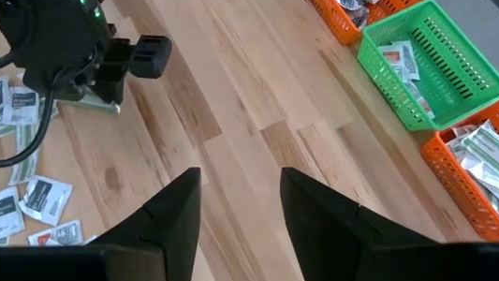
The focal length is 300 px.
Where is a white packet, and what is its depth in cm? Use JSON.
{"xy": [43, 202], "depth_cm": 37.0}
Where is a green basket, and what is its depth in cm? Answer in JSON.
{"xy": [461, 85], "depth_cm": 39.8}
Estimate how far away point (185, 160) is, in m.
0.39
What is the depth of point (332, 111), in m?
0.41
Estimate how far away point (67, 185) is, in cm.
37.8
